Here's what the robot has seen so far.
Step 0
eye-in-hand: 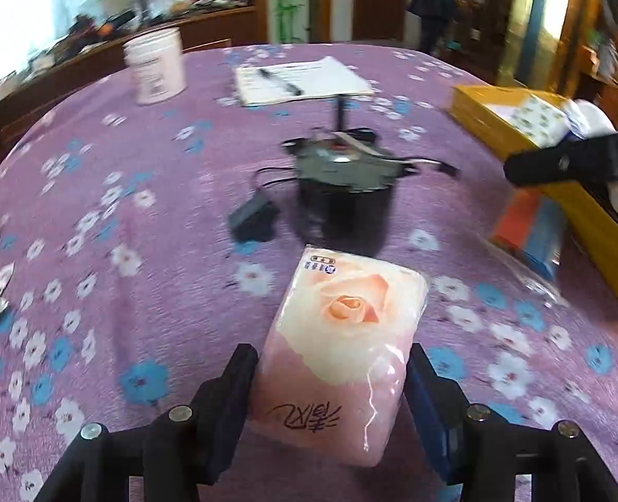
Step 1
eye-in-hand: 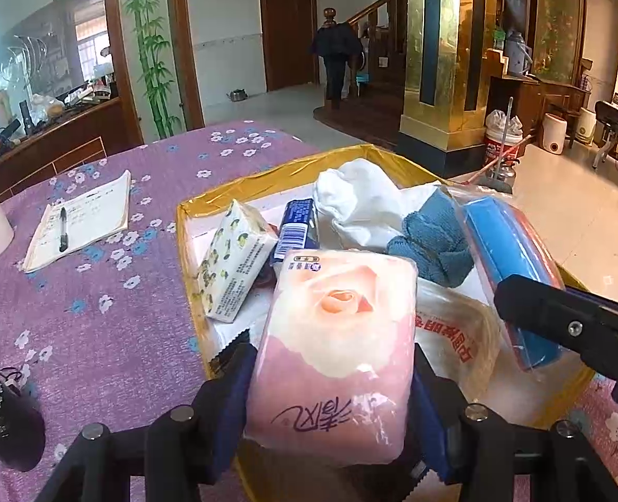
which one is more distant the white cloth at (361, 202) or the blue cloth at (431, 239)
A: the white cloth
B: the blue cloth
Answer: A
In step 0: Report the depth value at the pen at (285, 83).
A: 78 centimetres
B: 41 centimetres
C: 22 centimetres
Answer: B
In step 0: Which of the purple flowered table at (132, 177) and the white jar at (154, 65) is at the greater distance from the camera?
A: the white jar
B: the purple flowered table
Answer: A
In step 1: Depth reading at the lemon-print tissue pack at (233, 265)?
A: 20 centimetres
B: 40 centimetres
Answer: A
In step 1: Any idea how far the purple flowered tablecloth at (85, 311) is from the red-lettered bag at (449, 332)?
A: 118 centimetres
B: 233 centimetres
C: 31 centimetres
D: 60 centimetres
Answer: C
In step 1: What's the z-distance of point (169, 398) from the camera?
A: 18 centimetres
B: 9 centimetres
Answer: A
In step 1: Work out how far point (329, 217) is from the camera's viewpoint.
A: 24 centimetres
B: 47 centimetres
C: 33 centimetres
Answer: A
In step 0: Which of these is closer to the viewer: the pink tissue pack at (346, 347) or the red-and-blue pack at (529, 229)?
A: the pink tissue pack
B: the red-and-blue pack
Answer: A
